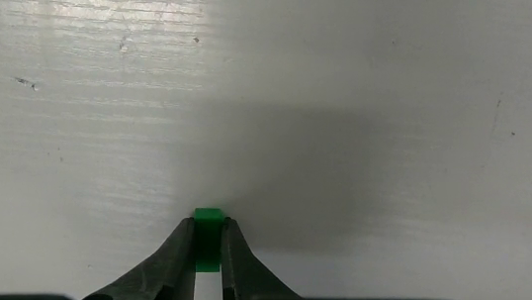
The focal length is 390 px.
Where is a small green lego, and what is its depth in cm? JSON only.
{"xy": [208, 238], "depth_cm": 14.3}
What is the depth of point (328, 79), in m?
0.13
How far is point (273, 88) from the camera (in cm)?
12.8
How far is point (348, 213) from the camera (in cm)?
14.4
